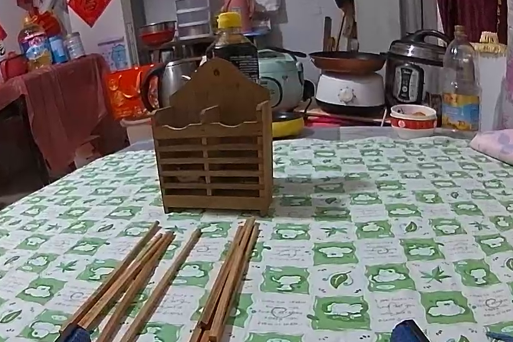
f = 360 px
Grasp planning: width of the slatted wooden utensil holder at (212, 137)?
~5.9 in.

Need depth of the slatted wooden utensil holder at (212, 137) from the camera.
~17.1 in.

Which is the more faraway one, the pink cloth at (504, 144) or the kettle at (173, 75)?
The kettle.

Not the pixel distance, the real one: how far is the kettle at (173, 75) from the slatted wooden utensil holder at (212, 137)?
~36.1 in.

